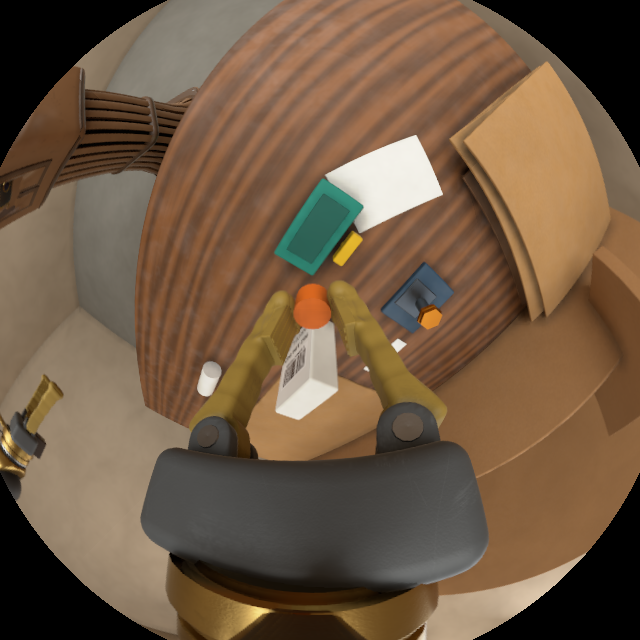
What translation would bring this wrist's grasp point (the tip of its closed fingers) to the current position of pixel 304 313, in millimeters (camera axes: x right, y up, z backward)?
(-5, -5, 12)

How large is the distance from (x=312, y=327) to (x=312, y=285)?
26 millimetres

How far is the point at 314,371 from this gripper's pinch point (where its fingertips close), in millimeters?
209

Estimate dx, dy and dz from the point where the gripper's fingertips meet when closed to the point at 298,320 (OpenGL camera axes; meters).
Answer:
(-0.009, -0.009, 0.009)

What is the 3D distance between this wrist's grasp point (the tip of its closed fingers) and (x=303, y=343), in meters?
0.283

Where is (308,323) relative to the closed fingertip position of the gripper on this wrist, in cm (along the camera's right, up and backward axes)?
(-0.3, -1.1, 0.8)

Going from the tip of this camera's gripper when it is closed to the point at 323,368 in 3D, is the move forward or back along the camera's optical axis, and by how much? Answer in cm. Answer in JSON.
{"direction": "forward", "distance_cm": 20.6}

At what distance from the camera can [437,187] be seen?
289mm

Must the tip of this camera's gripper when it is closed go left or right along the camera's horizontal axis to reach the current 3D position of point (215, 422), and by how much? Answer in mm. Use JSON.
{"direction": "left", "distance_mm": 33}

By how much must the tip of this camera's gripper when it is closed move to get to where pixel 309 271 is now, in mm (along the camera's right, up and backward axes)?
(-14, 75, -227)

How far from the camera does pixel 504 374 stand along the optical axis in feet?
1.396

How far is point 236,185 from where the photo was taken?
29.9 centimetres

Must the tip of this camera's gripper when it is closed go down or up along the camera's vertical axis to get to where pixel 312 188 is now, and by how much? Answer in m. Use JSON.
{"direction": "up", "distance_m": 0.209}

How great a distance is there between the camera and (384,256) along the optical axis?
0.378 m

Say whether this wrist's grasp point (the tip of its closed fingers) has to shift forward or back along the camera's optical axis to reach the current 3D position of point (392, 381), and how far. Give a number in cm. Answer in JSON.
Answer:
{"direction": "back", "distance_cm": 6.8}

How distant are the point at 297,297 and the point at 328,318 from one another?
0.023 m

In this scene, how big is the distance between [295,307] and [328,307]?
1.9cm

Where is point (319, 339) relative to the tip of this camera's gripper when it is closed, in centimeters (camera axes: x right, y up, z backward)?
(0.3, -4.5, -25.7)

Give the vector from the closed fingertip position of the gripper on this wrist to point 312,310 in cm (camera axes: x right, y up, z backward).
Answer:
(0.0, -0.3, 1.3)

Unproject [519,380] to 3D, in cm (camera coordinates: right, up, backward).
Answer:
(53.0, -16.1, -37.5)
